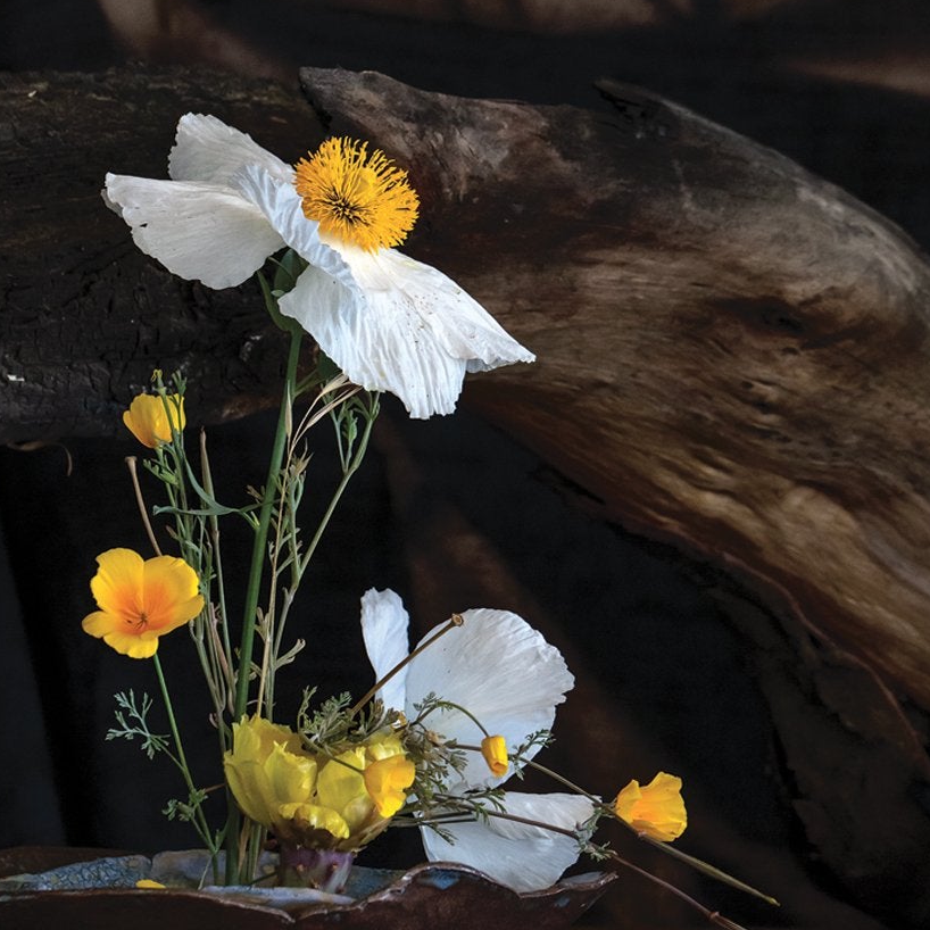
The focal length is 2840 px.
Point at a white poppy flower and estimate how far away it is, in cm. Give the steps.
Pixel: (334, 248)
Edge pixels: (109, 174), (531, 362)
Span in the image = sqrt((531 - 109)^2 + (362 - 174)^2) = 462 px
Physical span ≈ 13.2 cm
Distance from the camera = focal length * physical span / span in the image = 2840 * 13.2 / 462 = 81.1 cm
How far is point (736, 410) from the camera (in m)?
1.028
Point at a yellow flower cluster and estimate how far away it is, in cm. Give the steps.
Pixel: (316, 786)
Edge pixels: (226, 770), (405, 800)
Span in the image = sqrt((405 - 226)^2 + (800 - 770)^2) = 181 px
Physical span ≈ 5.1 cm
Distance from the camera = focal length * physical span / span in the image = 2840 * 5.1 / 181 = 80.0 cm
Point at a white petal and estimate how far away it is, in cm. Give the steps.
Pixel: (375, 341)
Edge pixels: (296, 284), (455, 397)
Span in the image = sqrt((455 - 296)^2 + (397 - 284)^2) = 195 px
Physical span ≈ 5.5 cm
Distance from the camera = focal length * physical span / span in the image = 2840 * 5.5 / 195 = 80.1 cm
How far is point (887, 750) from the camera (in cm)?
107.3
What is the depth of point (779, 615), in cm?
106.8
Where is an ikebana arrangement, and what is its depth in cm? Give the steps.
Pixel: (242, 642)
Edge pixels: (193, 115), (433, 863)
Span in the image = sqrt((433 - 193)^2 + (863 - 115)^2) = 786 px
Physical span ≈ 23.3 cm
Distance from the camera = focal length * physical span / span in the image = 2840 * 23.3 / 786 = 84.2 cm
